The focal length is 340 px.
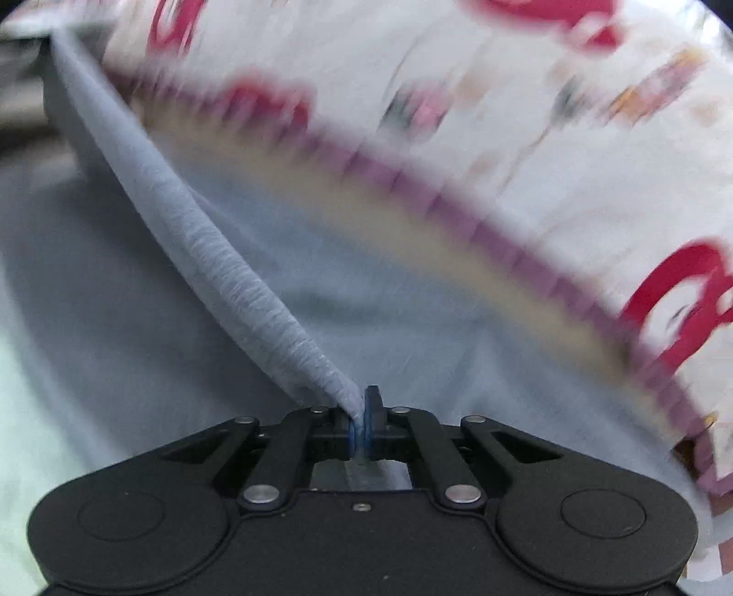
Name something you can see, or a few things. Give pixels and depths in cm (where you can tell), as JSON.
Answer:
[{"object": "white quilted bedcover", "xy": [458, 114], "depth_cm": 31.0}, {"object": "grey garment", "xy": [237, 270]}, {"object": "purple ruffle", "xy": [458, 215], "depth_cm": 36.7}]

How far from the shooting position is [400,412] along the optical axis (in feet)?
0.328

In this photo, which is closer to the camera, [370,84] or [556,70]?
[556,70]

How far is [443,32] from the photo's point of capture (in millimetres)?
269

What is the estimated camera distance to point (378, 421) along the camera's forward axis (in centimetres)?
9.9

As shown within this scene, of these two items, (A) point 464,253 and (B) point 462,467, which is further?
(A) point 464,253

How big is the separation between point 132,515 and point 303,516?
3.2 centimetres

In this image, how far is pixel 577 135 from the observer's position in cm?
25.9

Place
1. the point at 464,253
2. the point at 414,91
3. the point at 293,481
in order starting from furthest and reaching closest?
the point at 464,253, the point at 414,91, the point at 293,481

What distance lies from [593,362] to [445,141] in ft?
1.077

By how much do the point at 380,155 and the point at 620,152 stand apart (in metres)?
0.280

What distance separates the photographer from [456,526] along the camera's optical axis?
0.048 meters

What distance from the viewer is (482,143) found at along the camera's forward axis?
0.314 meters

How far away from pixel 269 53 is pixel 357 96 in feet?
0.523

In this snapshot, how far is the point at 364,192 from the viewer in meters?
0.405

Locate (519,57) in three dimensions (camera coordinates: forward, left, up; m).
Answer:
(0.249, -0.175, 0.273)

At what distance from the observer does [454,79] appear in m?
0.292

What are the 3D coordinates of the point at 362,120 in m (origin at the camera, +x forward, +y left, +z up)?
(0.361, -0.010, 0.236)
